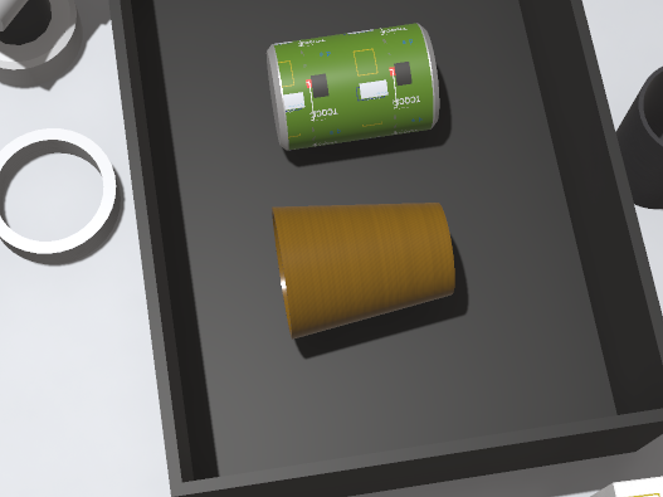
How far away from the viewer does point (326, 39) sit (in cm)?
86.9

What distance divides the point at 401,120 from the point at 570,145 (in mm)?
116

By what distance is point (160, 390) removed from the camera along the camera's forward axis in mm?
734

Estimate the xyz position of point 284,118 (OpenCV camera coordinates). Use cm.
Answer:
(-3.1, -8.7, 85.2)

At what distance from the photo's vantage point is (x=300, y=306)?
79.9cm

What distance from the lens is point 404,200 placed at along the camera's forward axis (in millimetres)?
901

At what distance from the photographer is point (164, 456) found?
33.15 inches

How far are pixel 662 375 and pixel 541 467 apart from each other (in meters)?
0.131

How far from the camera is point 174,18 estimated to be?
94.3 cm

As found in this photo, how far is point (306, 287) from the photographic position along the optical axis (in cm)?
79.5

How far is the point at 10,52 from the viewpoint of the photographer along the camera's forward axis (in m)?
0.896

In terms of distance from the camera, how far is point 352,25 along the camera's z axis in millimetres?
945

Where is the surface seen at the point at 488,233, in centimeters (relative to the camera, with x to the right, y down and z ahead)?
(11.0, -1.1, 89.5)

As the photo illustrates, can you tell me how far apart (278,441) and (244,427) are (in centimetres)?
2.5

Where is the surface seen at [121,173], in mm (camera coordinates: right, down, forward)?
(-151, -54, 906)
